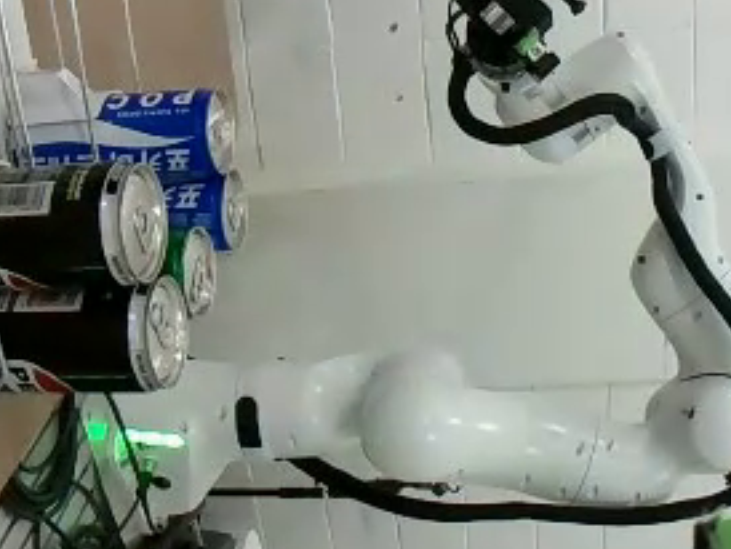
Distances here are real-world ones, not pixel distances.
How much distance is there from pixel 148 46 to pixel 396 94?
1.23m

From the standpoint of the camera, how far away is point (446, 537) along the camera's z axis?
2.54 metres

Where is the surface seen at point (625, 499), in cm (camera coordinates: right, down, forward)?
(26.9, 23.8, 96.8)

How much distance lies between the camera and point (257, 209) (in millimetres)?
2161

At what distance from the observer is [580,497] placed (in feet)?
3.20

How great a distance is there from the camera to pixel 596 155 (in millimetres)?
2011

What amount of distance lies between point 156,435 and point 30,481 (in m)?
0.18

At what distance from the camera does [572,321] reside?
85.52 inches

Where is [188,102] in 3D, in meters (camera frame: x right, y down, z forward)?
(-0.103, -0.098, 0.542)

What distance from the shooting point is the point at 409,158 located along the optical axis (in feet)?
6.78

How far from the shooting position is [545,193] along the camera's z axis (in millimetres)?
2060

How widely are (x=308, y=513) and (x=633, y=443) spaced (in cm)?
169.2

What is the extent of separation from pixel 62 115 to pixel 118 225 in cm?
17.7

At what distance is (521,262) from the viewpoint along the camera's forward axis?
212.7 cm

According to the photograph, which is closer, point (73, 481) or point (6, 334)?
point (6, 334)

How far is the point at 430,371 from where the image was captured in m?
1.01

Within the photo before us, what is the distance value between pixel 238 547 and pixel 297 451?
0.38 m

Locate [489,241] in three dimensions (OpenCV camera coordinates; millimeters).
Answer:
(272, -73, 2118)

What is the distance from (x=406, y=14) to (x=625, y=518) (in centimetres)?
125.5
